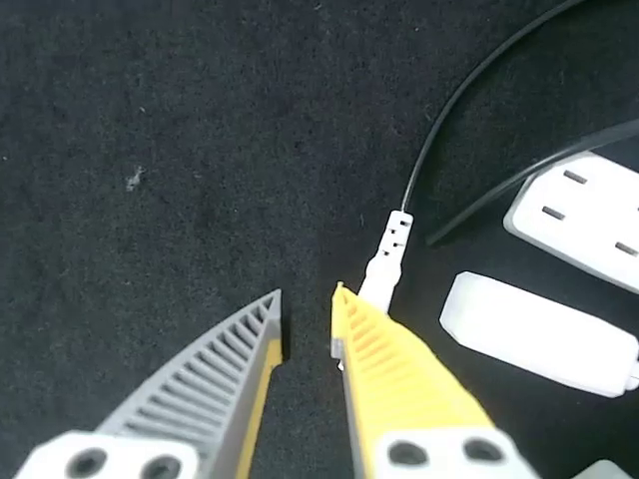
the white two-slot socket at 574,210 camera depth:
13 cm
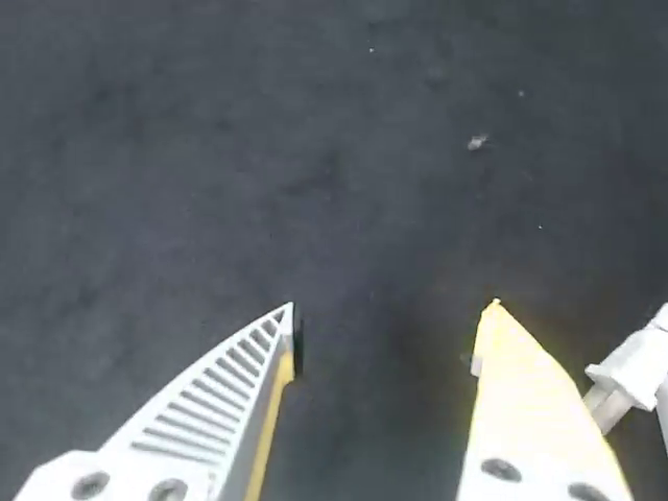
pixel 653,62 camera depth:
17 cm
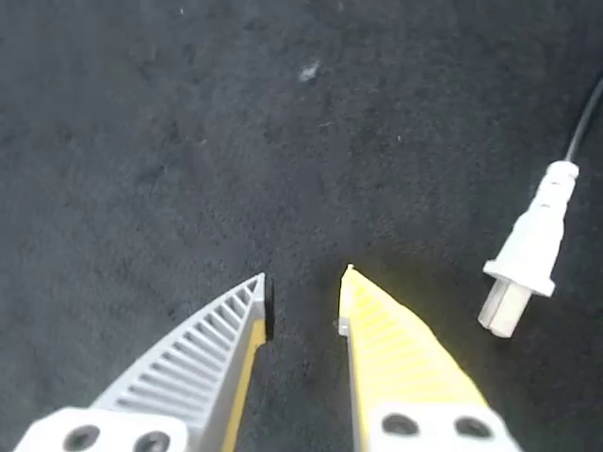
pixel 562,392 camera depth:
14 cm
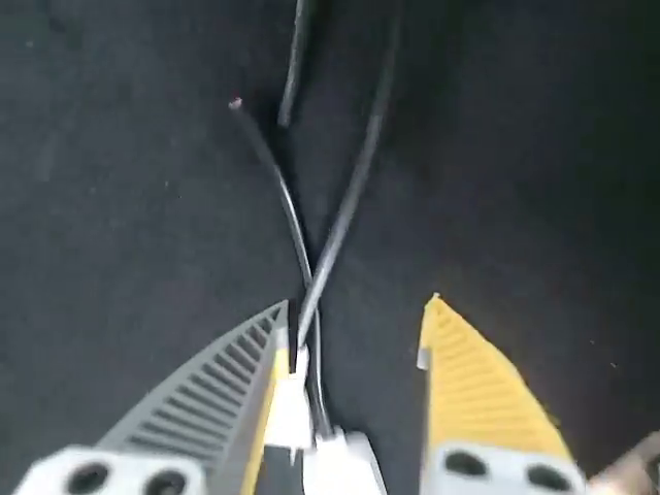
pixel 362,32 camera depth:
14 cm
